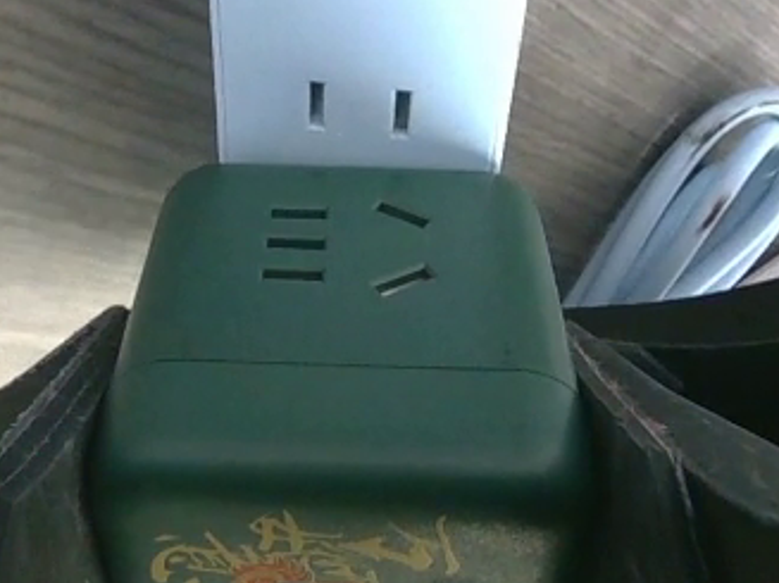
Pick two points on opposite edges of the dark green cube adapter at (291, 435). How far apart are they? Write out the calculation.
Real span ≈ 5.3 cm
Edges: (98, 430), (583, 445)
Span in the image = √((583 - 98)² + (445 - 430)²) = 485 px
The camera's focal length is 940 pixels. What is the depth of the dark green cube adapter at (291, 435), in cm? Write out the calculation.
Depth = focal length · real span / span in the image = 940 · 5.3 / 485 = 10.3 cm
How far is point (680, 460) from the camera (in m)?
0.084
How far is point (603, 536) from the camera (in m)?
0.102
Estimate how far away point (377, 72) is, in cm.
13.2
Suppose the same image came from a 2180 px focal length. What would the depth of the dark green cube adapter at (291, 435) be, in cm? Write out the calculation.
Depth = focal length · real span / span in the image = 2180 · 5.3 / 485 = 23.8 cm
